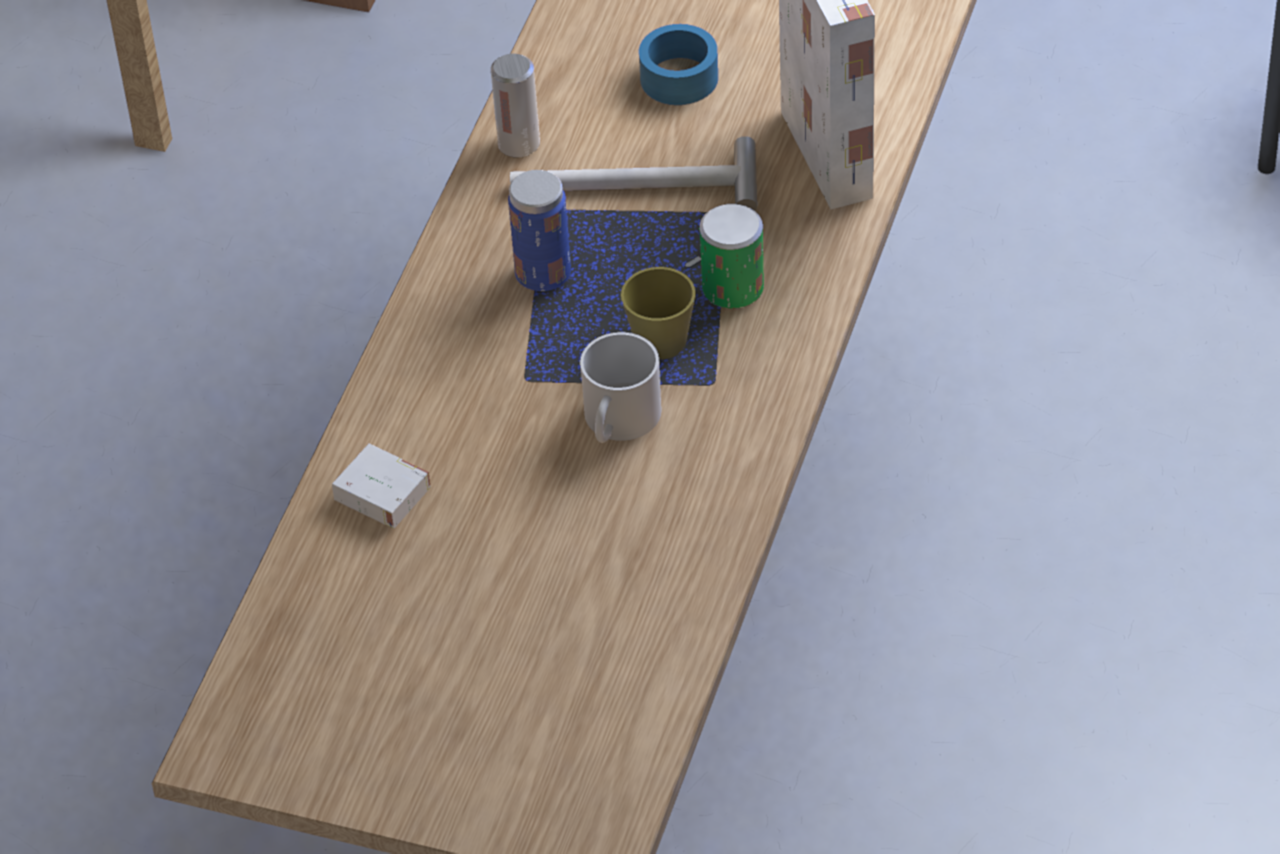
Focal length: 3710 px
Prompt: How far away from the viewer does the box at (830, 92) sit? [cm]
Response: 439 centimetres

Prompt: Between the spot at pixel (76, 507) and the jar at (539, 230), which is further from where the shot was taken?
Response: the spot at pixel (76, 507)

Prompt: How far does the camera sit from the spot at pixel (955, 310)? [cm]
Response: 559 centimetres

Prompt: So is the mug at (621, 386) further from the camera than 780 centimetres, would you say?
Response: nope

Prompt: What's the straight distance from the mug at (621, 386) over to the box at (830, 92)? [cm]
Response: 43 centimetres

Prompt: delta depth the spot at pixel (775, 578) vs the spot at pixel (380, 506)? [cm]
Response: 105 centimetres

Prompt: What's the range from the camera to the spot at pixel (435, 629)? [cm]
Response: 412 centimetres

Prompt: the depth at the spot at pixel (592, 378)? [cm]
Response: 432 centimetres

